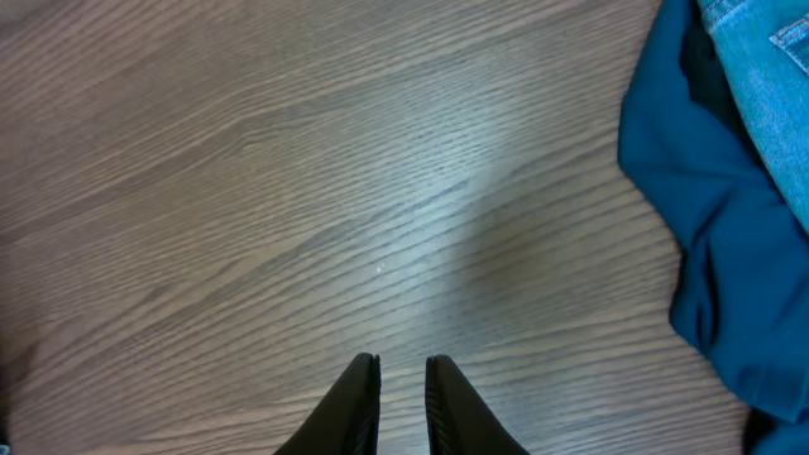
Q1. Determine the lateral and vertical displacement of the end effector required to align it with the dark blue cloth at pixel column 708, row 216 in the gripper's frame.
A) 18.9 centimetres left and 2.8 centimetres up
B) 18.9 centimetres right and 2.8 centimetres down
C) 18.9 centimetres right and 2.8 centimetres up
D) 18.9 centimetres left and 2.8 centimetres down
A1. B

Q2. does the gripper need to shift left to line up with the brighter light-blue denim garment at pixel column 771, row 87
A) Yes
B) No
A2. B

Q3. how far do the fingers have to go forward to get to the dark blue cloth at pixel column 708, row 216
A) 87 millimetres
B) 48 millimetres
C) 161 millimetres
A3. C

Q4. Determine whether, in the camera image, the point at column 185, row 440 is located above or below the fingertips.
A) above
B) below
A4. B

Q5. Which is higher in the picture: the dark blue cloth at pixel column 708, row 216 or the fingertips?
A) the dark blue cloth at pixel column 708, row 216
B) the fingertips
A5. A

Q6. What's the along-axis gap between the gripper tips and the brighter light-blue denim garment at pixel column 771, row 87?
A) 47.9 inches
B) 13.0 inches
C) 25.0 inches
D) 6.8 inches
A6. D

